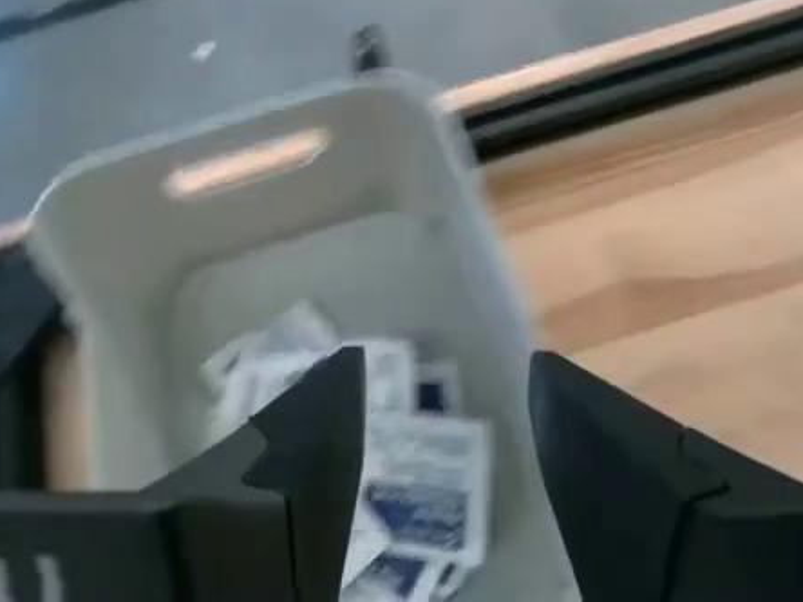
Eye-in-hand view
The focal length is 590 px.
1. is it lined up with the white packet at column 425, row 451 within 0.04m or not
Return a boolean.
false
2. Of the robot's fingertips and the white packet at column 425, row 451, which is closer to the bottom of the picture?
the white packet at column 425, row 451
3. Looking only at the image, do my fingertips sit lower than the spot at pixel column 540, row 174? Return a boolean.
true
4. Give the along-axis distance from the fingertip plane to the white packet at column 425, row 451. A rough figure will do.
9cm
